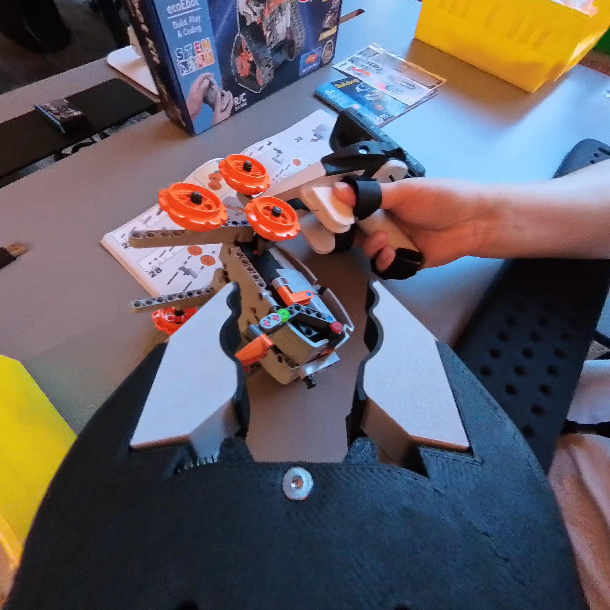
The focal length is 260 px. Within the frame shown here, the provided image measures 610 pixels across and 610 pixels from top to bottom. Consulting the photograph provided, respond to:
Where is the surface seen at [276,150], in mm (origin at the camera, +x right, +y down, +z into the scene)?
(-39, -211, 350)

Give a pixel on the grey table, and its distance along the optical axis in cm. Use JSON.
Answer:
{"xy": [66, 313], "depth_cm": 24.1}

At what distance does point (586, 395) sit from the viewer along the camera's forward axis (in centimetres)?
24.0

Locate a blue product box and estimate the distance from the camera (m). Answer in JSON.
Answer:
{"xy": [231, 56], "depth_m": 0.326}

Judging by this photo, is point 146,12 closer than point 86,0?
Yes

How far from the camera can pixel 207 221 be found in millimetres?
154

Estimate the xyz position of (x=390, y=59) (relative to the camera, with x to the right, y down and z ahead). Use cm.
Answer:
(16.1, -46.4, 48.4)

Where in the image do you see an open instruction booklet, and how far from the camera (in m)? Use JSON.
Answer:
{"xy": [165, 264], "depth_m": 0.268}

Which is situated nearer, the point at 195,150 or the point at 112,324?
the point at 112,324

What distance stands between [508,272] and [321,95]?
0.382 m

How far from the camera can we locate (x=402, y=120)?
40.9 centimetres

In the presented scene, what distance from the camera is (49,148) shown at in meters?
0.328

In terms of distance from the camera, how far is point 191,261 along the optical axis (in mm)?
272

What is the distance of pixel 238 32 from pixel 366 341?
0.421 metres

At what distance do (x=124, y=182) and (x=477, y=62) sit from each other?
0.655 meters

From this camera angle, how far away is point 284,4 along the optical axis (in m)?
0.336

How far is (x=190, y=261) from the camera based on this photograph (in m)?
0.272

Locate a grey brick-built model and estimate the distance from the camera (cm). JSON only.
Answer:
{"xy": [290, 327], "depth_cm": 16.2}

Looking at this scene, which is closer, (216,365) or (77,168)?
(216,365)

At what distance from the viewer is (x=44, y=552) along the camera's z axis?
4.5cm

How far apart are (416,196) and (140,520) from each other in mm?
233
